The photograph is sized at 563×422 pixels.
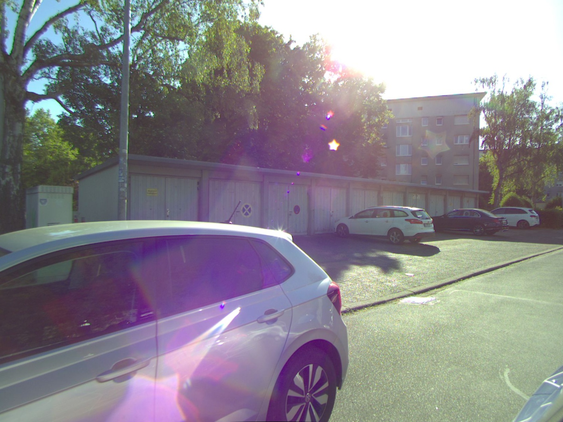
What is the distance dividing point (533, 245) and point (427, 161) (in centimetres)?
3709

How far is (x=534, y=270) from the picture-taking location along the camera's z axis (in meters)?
8.94

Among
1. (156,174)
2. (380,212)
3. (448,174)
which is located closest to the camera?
(156,174)

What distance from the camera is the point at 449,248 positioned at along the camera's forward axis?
41.6 ft

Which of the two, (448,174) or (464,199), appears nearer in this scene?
(464,199)

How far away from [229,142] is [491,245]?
1602 cm

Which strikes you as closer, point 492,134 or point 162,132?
point 162,132

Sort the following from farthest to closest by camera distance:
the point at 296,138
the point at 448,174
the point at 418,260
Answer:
1. the point at 448,174
2. the point at 296,138
3. the point at 418,260

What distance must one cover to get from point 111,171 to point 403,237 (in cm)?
1092

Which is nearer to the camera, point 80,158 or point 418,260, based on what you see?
point 418,260

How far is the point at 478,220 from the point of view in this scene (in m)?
19.4

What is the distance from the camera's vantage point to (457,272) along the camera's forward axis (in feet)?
28.1

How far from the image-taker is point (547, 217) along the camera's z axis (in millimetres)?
26921

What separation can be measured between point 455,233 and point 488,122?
727 inches

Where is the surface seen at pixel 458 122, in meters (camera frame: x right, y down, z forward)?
(24.03, -11.58, 47.83)

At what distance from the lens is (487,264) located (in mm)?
9681

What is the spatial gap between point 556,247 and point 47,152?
50.0 m

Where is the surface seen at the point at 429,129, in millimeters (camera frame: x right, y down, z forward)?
(20618, -10878, 48942)

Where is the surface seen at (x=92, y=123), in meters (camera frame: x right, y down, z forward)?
(-8.80, -3.92, 15.99)

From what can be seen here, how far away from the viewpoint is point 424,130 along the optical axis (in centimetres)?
4916

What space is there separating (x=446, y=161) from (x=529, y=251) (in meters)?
39.2

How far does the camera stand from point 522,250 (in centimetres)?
1267

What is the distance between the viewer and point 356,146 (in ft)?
101
